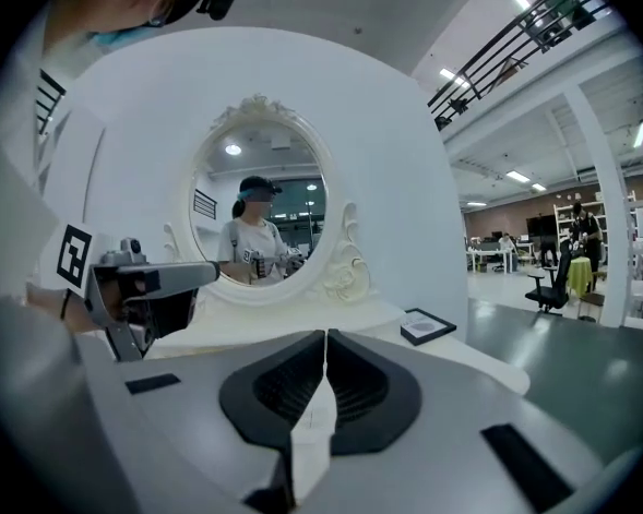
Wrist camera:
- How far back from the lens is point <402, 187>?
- 54.2 centimetres
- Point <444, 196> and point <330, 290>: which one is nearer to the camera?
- Point <330, 290>
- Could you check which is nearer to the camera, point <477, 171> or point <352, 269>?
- Point <352, 269>
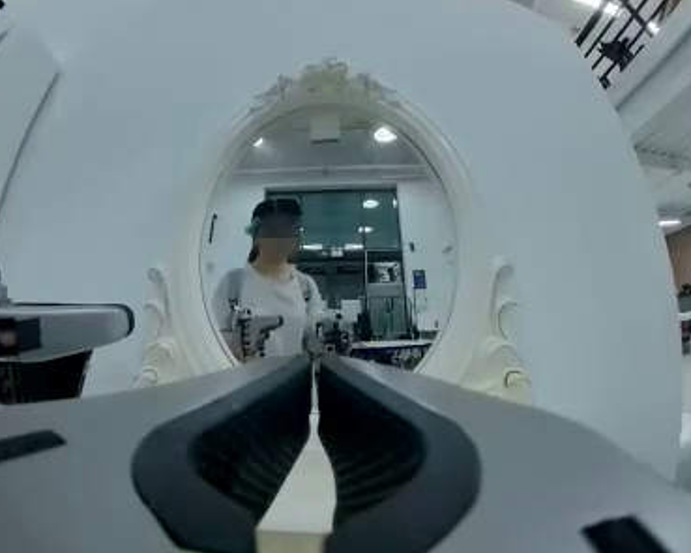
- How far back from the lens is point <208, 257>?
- 47.4 centimetres
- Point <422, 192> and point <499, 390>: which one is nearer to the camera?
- Point <499, 390>
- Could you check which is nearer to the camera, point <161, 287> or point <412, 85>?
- Point <161, 287>
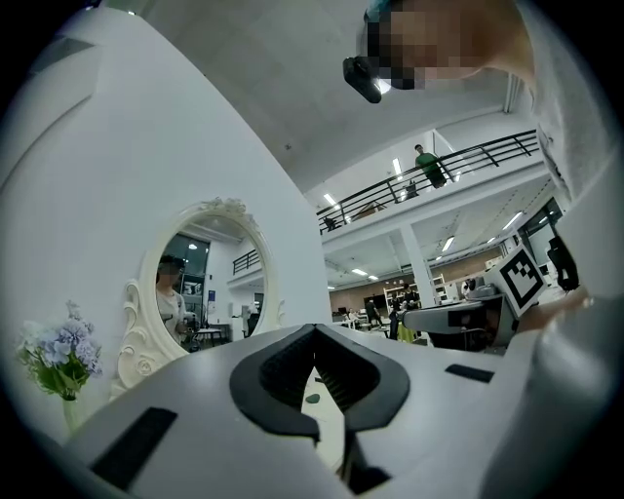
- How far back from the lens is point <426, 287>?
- 203.7 centimetres
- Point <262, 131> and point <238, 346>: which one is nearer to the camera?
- Point <238, 346>
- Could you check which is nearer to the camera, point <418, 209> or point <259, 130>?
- Point <418, 209>
